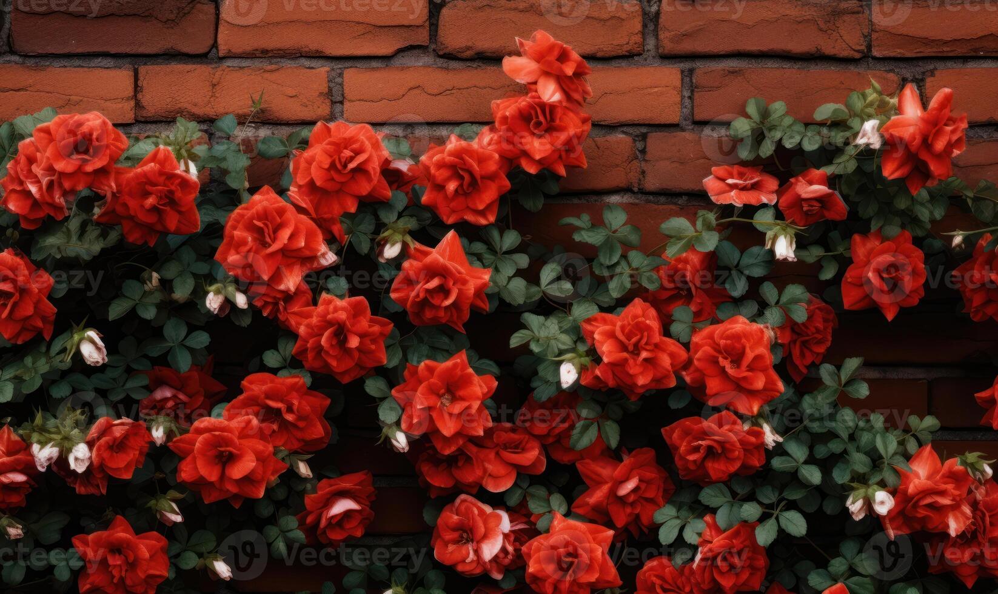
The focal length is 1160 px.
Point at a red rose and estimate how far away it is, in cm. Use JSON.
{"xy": [271, 243], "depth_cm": 103.3}
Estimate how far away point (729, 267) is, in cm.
112.2
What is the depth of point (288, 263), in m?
1.045
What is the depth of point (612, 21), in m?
1.169
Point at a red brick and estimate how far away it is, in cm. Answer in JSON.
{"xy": [778, 86], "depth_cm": 116.6}
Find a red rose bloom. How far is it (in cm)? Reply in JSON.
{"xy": [338, 174], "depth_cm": 105.9}
